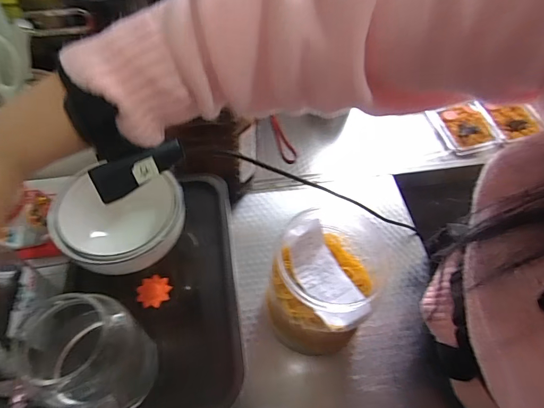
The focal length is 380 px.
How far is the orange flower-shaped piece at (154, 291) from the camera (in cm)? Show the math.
Endpoints: (136, 289), (172, 289)
Real size ≈ 3.9 cm
Apparent size = 172 - 136 = 36 px
Depth = focal length × real size / apparent size = 380 × 3.9 / 36 = 41.2 cm
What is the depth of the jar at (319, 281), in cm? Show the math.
Endpoints: (320, 208), (320, 355)
Real size ≈ 18.4 cm
Apparent size = 355 - 208 = 147 px
Depth = focal length × real size / apparent size = 380 × 18.4 / 147 = 47.6 cm
